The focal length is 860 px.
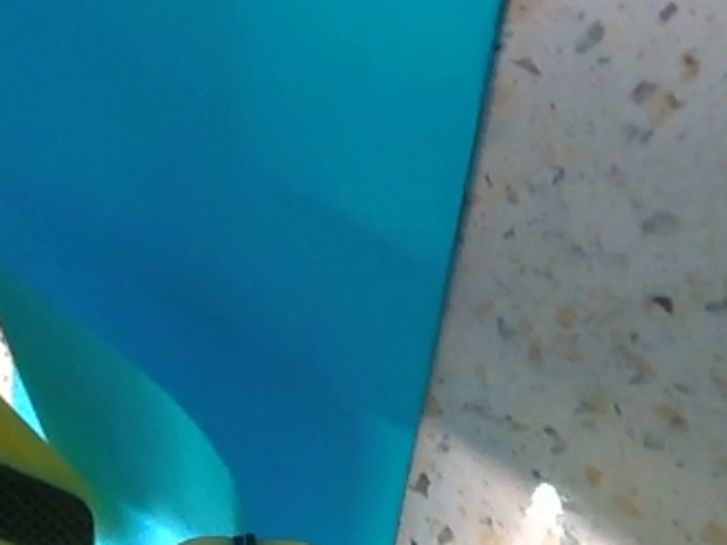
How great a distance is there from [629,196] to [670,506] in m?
0.033

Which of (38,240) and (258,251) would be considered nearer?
(258,251)

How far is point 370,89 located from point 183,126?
3.5 centimetres

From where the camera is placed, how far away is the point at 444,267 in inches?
4.23

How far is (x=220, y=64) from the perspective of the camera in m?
0.123

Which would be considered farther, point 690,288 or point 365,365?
point 365,365

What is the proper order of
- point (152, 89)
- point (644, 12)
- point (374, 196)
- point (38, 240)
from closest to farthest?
1. point (644, 12)
2. point (374, 196)
3. point (152, 89)
4. point (38, 240)

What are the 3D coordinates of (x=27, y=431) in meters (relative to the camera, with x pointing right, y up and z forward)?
(-0.045, -0.021, 0.109)

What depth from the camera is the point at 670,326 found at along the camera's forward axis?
9.4 cm

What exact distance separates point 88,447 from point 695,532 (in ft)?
0.351

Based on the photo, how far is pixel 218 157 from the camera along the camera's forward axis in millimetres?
126

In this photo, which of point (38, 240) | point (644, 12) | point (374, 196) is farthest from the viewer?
point (38, 240)

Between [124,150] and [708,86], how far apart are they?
8.8 cm

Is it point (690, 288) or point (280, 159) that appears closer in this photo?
point (690, 288)

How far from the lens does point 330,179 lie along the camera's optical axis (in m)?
0.115

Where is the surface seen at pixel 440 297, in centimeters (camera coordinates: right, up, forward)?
(0.9, -0.3, 10.9)

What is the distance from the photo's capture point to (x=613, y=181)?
95 mm

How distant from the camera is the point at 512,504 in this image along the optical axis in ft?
0.358

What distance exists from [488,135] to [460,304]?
0.068ft

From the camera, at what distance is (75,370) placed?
0.157m

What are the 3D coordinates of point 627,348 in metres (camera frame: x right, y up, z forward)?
(0.028, -0.008, 0.097)

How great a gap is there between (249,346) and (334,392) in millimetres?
16

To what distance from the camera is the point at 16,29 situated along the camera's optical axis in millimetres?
151
